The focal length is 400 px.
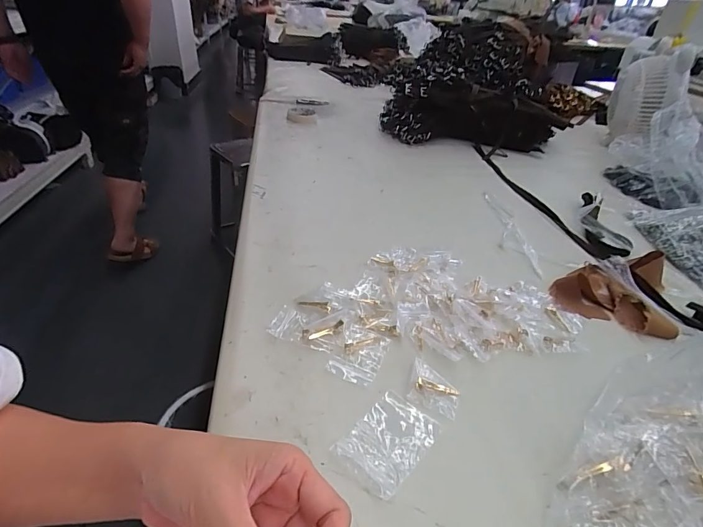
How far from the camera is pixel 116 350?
1.814m

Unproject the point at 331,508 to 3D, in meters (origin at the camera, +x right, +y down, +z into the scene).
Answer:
(-0.011, 0.133, 0.216)

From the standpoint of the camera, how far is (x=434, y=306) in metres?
0.494

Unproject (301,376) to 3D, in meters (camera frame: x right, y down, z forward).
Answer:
(-0.050, 0.112, 0.393)

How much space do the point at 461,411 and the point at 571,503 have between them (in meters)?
0.106

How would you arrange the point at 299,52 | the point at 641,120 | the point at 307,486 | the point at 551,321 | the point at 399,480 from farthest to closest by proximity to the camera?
the point at 299,52
the point at 641,120
the point at 551,321
the point at 399,480
the point at 307,486

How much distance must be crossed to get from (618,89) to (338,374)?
1.216 m

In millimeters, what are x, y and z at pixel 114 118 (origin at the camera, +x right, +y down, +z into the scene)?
(-963, -589, 1615)

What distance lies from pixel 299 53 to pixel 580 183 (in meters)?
1.636

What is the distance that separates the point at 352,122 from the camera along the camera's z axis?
3.936 feet

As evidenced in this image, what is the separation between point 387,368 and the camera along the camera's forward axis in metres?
0.410

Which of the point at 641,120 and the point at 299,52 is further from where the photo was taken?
the point at 299,52

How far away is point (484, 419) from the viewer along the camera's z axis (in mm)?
374

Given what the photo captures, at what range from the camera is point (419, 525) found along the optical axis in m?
0.294

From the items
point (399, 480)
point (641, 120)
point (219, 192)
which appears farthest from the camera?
point (219, 192)

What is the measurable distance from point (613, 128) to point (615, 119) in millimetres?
27

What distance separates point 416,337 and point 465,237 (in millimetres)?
298

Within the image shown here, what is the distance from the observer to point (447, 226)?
705 millimetres

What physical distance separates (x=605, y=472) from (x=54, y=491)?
410 mm

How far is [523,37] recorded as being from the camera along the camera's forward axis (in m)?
1.281

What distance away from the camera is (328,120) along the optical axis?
1179 millimetres
